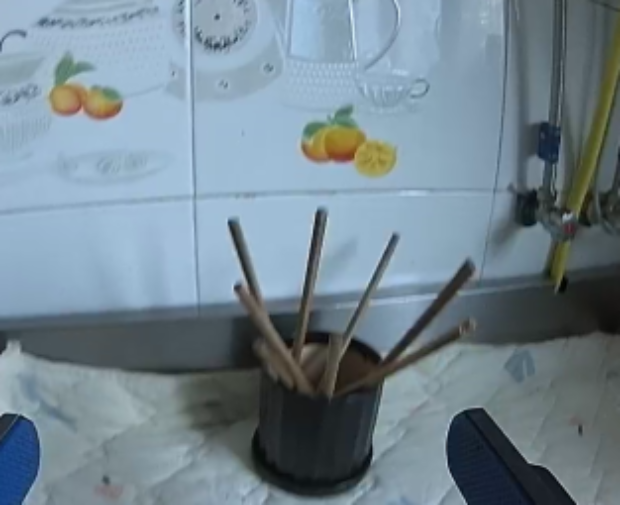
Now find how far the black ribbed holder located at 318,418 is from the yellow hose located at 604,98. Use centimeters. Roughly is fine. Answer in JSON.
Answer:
{"value_cm": 47}
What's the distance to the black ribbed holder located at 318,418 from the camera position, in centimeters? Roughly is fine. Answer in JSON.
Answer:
{"value_cm": 37}
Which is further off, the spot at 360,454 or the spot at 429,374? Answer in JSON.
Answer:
{"value": "spot at 429,374"}
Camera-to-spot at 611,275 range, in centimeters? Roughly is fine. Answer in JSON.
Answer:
{"value_cm": 62}
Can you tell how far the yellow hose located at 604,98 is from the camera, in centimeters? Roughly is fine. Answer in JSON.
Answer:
{"value_cm": 48}
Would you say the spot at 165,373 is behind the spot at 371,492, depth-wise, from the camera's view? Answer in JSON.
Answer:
{"value": true}
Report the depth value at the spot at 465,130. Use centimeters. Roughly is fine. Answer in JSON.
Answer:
{"value_cm": 50}
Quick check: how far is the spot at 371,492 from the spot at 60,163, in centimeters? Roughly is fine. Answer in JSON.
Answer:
{"value_cm": 41}
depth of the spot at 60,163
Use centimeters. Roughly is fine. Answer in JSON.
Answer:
{"value_cm": 39}
